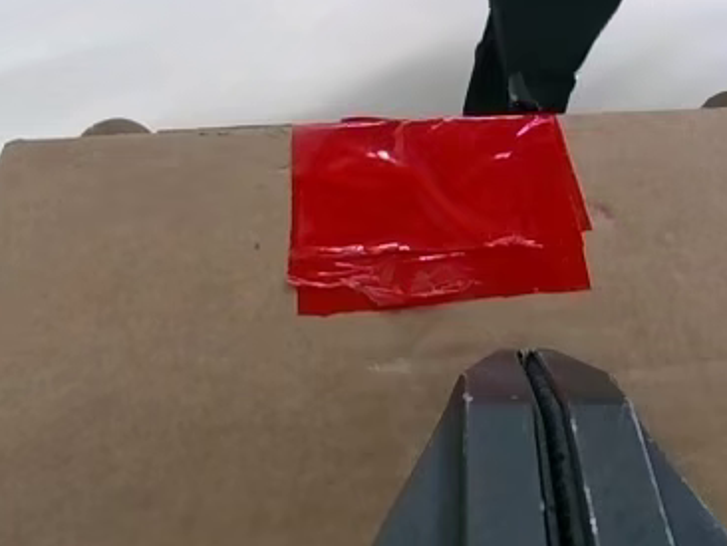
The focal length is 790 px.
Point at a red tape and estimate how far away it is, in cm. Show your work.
Location: (437, 213)
Endpoints: (290, 221), (583, 198)
Span in the image = sqrt((583 - 290)^2 + (221 - 198)^2) = 294 px
True span ≈ 4.7 cm
Depth = focal length * true span / span in the image = 790 * 4.7 / 294 = 12.6 cm
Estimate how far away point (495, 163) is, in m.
0.129
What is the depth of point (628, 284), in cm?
11.6
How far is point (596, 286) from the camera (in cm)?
11.6
